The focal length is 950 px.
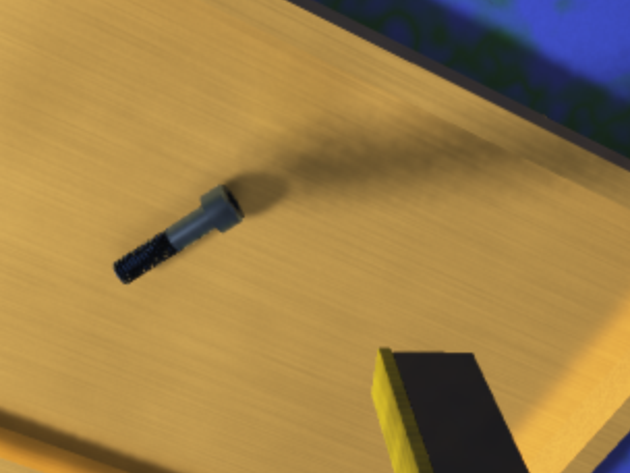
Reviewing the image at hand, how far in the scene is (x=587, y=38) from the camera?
0.655ft

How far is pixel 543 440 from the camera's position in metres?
0.25

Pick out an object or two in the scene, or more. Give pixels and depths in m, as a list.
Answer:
- tray [253,339]: 0.220 m
- bolt [183,233]: 0.196 m

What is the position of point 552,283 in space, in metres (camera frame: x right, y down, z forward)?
(0.053, 0.011, 0.223)

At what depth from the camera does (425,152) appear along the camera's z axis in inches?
7.99

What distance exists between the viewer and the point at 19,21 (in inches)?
6.99

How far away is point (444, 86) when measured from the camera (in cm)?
18.5

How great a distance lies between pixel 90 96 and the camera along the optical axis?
187mm

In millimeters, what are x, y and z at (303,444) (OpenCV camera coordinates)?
(-3, 52, 237)

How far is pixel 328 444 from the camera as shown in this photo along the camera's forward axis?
238mm

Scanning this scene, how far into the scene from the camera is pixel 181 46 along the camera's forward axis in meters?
0.18
